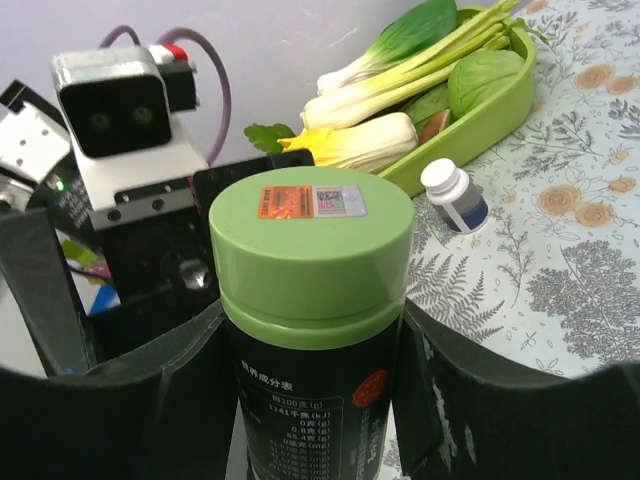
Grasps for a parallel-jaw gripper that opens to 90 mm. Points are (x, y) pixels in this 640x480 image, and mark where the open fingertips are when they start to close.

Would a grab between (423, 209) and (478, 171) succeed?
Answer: Yes

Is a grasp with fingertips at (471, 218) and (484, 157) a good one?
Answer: No

